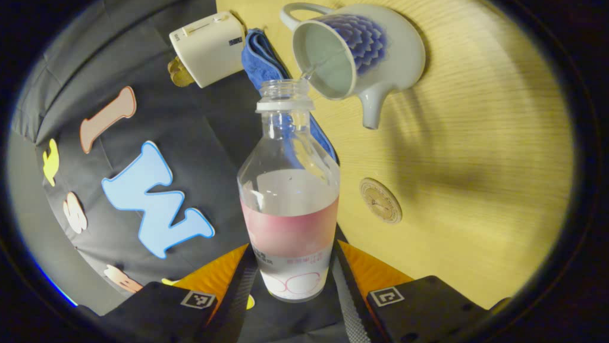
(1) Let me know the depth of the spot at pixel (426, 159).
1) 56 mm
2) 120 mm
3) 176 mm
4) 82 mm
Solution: 3) 176 mm
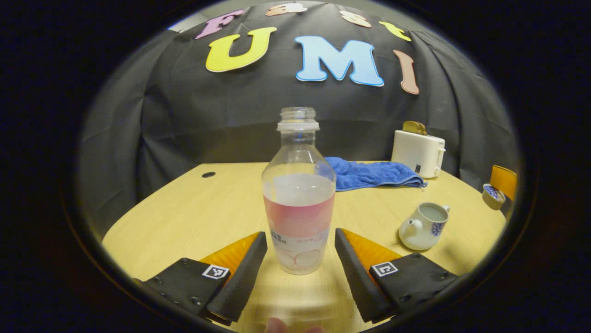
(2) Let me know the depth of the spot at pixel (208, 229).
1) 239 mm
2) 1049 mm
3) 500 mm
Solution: 1) 239 mm
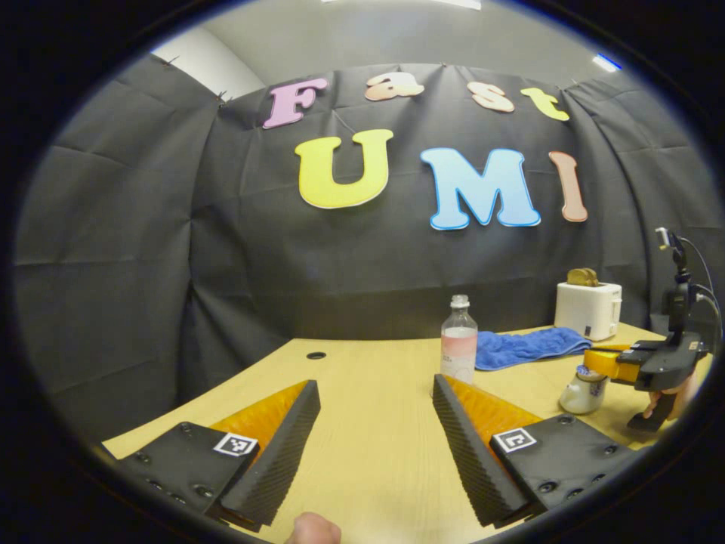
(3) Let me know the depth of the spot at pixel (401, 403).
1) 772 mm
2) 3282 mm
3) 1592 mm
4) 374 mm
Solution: 4) 374 mm
